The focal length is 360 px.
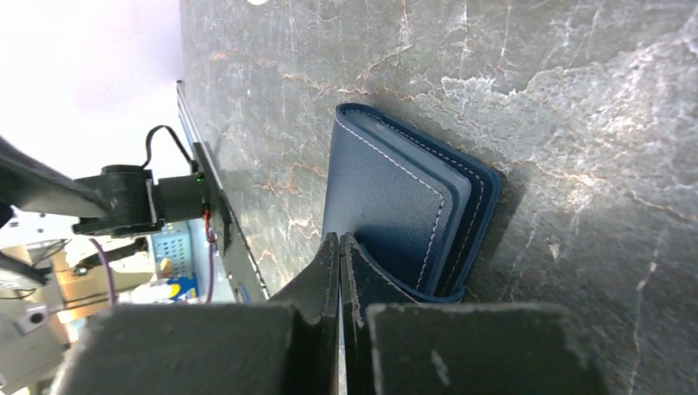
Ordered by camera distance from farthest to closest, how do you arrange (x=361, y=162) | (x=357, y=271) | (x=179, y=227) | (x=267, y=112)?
(x=179, y=227) → (x=267, y=112) → (x=361, y=162) → (x=357, y=271)

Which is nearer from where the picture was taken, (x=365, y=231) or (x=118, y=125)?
(x=365, y=231)

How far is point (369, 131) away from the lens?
12.2 cm

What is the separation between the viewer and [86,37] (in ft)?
1.894

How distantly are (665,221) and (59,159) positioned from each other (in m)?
0.856

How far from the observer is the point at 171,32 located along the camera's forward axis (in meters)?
0.631

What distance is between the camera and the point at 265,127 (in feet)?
0.805

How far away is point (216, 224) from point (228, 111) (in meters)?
0.182

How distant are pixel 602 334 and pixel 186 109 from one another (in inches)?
24.86

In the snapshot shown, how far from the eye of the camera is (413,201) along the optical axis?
10.2 cm

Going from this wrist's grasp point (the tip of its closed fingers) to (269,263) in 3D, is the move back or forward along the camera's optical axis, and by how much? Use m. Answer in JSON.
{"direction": "forward", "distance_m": 0.149}

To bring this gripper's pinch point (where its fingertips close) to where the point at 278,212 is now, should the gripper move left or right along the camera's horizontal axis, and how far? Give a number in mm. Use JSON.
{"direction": "left", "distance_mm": 47}

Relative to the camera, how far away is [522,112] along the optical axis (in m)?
0.084

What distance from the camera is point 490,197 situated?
0.090 metres

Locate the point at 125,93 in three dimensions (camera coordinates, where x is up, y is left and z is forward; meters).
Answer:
(0.196, 0.413, 0.658)

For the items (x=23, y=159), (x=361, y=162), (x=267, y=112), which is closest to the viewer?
(x=361, y=162)

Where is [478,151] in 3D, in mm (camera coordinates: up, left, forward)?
(13, -36, 96)

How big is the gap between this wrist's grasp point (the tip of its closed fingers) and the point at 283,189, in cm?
9.9

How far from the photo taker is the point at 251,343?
3.2 cm

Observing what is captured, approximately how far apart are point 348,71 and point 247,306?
0.126 m

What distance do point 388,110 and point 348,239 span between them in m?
0.049

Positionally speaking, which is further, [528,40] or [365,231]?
[365,231]

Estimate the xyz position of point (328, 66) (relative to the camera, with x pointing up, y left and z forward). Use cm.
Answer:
(5.9, 0.8, 15.7)

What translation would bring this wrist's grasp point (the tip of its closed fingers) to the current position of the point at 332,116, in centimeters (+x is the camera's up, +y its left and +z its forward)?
(5.4, 0.5, 1.3)

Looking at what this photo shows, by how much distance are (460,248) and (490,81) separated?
0.044 metres

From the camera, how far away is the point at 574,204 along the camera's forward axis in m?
0.077
